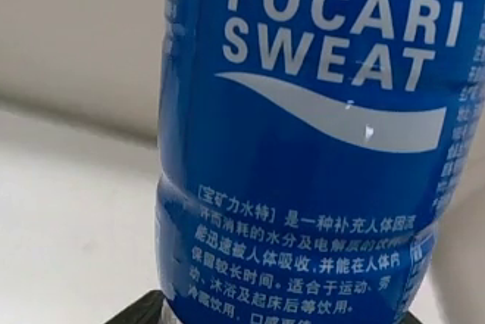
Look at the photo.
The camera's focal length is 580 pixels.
### How far sideways must you move the gripper to be aligned with the blue-labelled bottle? (in cm)
1.1 right

